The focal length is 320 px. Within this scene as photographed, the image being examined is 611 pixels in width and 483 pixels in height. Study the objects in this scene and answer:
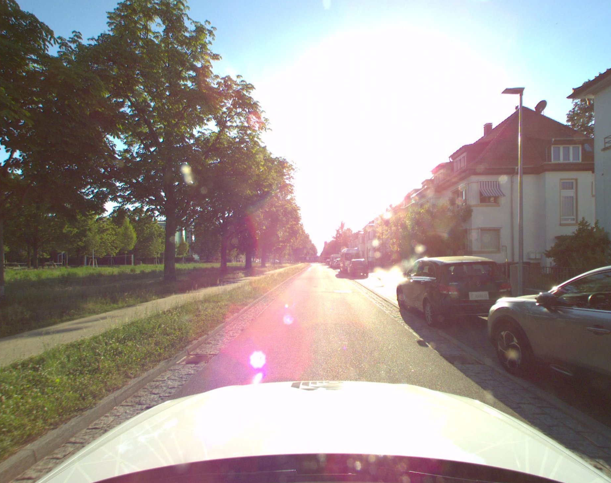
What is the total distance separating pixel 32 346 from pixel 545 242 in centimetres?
2474

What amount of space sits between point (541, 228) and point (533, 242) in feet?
3.37

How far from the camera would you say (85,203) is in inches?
426

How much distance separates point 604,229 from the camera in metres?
9.96

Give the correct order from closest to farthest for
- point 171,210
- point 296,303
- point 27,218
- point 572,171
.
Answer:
point 296,303
point 171,210
point 572,171
point 27,218

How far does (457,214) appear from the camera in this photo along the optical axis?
21930mm

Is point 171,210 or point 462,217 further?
point 462,217

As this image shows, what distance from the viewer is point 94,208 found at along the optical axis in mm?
10881

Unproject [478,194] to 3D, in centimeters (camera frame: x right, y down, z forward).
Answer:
(1126, -298, 2079)

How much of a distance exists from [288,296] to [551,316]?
1059cm

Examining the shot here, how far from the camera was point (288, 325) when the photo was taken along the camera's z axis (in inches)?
284

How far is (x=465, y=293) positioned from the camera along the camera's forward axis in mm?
6666

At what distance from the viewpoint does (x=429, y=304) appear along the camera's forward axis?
728cm

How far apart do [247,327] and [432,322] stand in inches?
166

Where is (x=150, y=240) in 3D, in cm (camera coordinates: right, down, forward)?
(-2904, -12, 6109)

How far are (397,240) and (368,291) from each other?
9.05 meters

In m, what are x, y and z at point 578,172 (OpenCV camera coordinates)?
(17.21, -4.26, 20.00)

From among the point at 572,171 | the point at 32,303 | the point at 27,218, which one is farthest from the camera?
the point at 27,218

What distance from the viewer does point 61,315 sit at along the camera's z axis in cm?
785

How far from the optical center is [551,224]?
1987cm

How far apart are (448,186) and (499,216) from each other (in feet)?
15.5

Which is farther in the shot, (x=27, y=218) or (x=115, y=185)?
(x=27, y=218)

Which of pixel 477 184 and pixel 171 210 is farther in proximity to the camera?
pixel 477 184
